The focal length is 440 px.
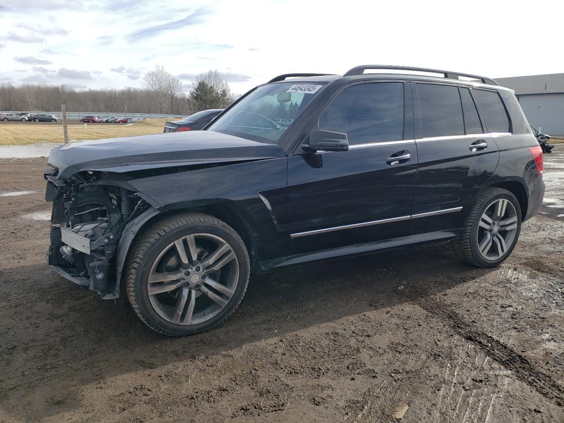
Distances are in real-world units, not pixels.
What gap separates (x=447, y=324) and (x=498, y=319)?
1.59ft

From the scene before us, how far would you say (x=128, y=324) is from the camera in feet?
11.4

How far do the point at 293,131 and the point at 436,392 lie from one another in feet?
7.07

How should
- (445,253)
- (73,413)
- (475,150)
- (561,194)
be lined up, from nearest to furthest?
(73,413) < (475,150) < (445,253) < (561,194)

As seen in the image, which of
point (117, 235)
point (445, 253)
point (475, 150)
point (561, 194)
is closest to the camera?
point (117, 235)

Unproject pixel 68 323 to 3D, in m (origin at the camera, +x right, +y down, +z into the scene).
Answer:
(-1.67, 0.87, 3.44)

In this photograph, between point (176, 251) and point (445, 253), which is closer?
point (176, 251)

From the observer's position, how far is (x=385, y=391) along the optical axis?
2.69 metres

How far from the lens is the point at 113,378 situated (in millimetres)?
2789

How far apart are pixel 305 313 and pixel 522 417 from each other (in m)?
1.71

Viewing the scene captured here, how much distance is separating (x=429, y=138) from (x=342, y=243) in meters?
1.37

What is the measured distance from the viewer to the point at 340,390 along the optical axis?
268cm

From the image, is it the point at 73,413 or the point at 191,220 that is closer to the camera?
the point at 73,413

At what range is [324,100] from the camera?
12.2 feet

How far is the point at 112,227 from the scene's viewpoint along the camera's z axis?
10.5 ft

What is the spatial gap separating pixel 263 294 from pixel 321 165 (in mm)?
1334

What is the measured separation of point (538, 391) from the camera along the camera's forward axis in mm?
2703

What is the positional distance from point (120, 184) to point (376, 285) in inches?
101

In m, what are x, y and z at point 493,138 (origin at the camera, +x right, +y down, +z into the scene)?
(2.25, -0.78, 4.70)

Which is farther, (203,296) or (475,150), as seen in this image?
(475,150)

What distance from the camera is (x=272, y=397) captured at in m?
2.61

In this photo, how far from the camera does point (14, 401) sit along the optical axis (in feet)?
8.30

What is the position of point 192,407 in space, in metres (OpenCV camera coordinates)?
(-0.51, 1.12, 2.51)
